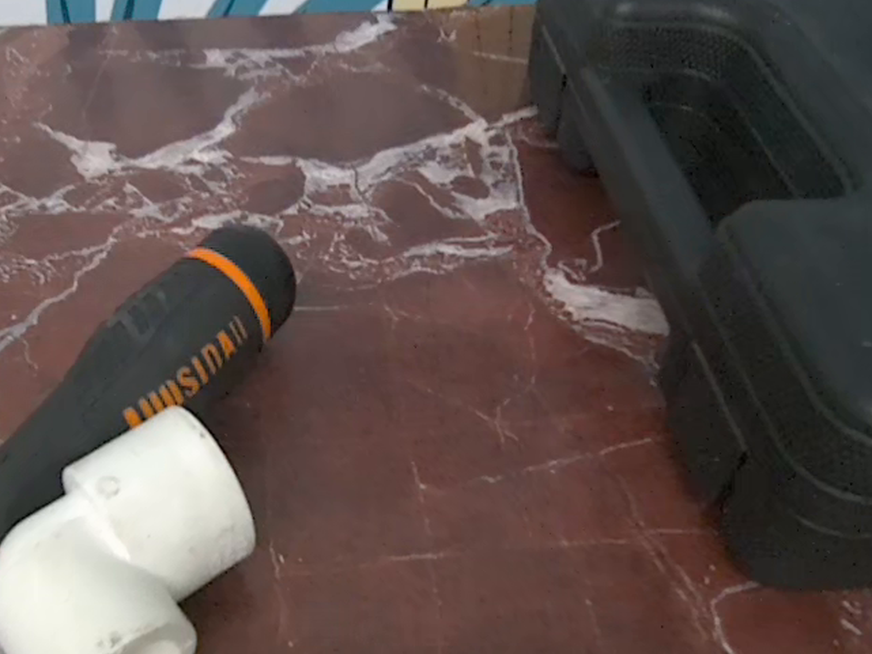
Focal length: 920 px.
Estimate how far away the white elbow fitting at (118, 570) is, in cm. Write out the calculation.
Actual size ≈ 4.1 cm
Opposite edges: (48, 507), (195, 640)
Size in pixels = sqrt((195 - 48)^2 + (640 - 507)^2) = 198 px
Depth = focal length * actual size / size in pixels = 920 * 4.1 / 198 = 19.1 cm
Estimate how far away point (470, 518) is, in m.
0.238
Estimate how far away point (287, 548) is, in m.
0.231
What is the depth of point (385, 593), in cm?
22.4
